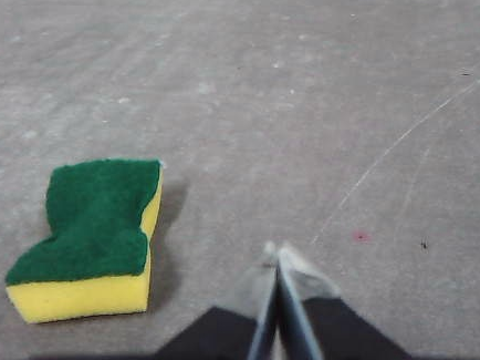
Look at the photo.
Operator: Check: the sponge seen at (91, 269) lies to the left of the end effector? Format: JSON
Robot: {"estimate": true}
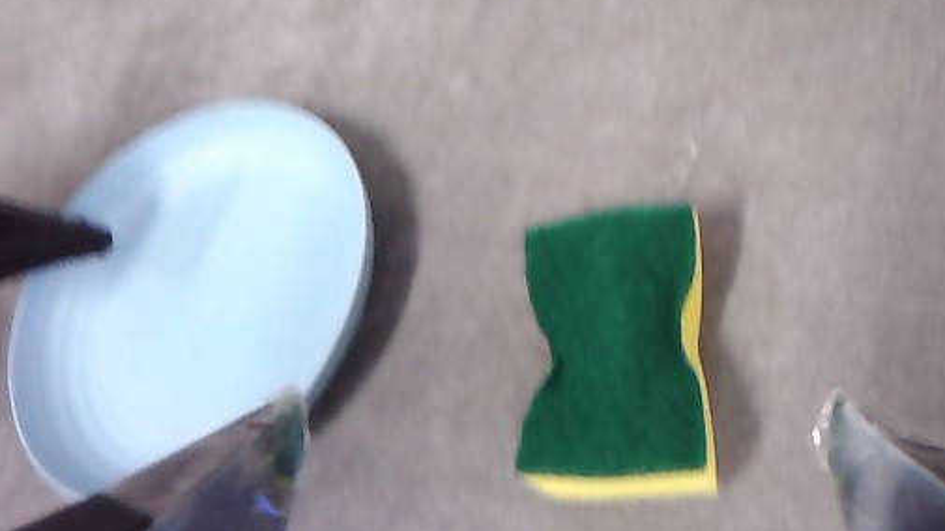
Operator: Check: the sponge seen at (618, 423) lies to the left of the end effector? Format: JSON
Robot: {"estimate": false}
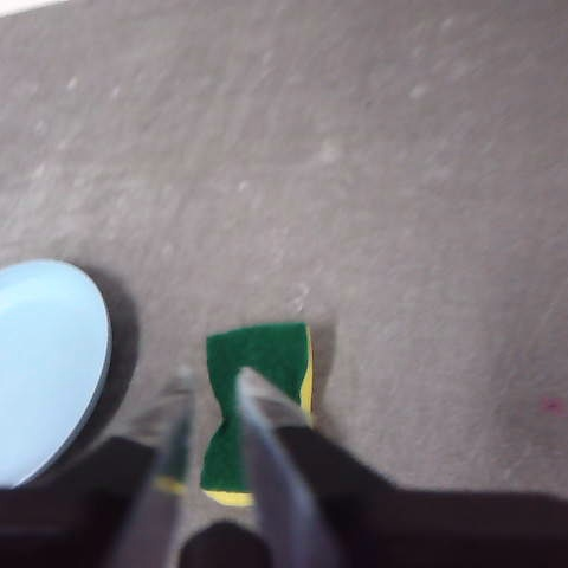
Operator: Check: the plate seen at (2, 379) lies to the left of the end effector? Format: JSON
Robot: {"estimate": true}
